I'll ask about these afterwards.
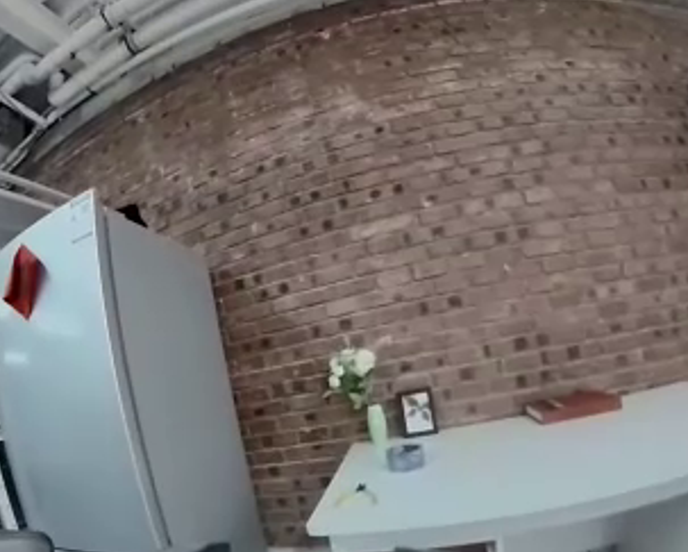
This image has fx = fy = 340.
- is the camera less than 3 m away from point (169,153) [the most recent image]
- Yep
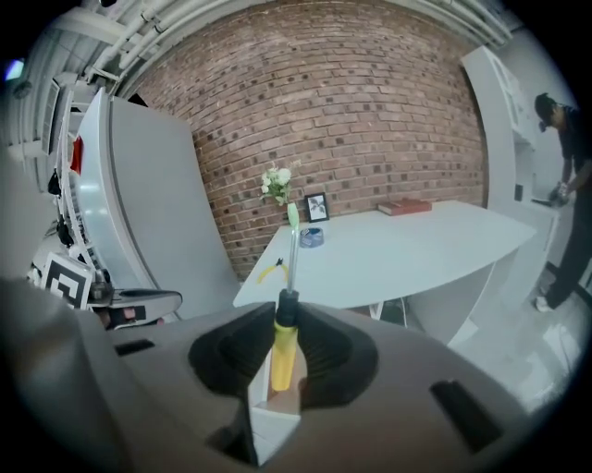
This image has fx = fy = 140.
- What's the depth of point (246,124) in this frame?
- Close to 0.63 m.
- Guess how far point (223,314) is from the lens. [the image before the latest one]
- 1.20 m, roughly.
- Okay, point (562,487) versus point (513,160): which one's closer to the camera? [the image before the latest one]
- Going with point (562,487).
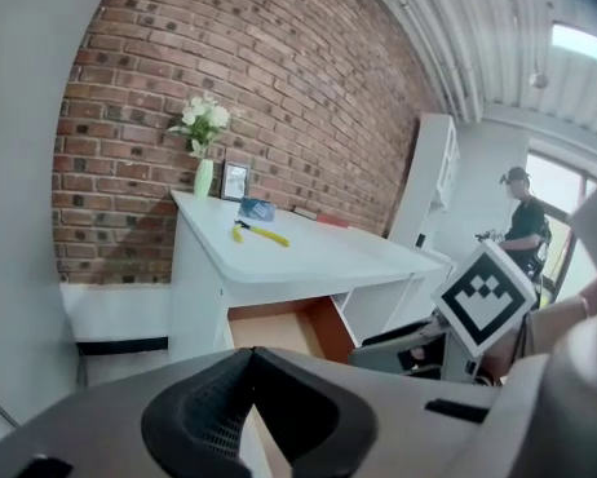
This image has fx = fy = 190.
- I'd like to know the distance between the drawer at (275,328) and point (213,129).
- About 0.60 m.
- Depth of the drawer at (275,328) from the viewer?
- About 0.43 m from the camera.
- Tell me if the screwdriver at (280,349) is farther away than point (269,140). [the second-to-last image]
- Nope
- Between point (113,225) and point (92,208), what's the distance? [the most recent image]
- That's roughly 0.09 m.
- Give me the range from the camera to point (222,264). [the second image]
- I'd estimate 0.79 m.
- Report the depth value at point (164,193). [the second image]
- Depth: 0.45 m.
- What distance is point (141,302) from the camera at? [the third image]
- I'd estimate 0.57 m.
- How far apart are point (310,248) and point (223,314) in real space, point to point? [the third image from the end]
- Roughly 0.39 m in a straight line.
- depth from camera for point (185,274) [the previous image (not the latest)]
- 0.51 m or so.
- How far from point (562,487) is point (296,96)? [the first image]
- Close to 1.49 m.
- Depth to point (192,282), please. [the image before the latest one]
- The camera is 0.54 m from point (192,282).
